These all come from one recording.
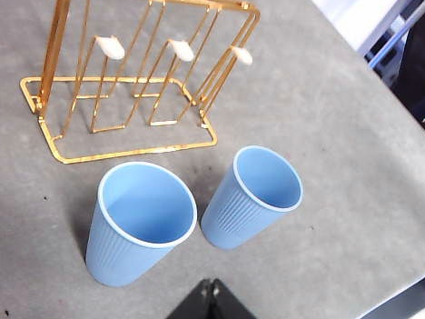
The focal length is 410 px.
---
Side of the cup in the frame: left.
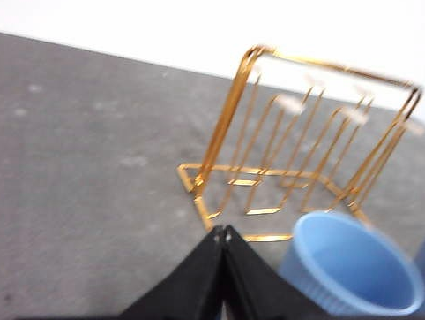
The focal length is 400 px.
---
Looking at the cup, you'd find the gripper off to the left in this shot.
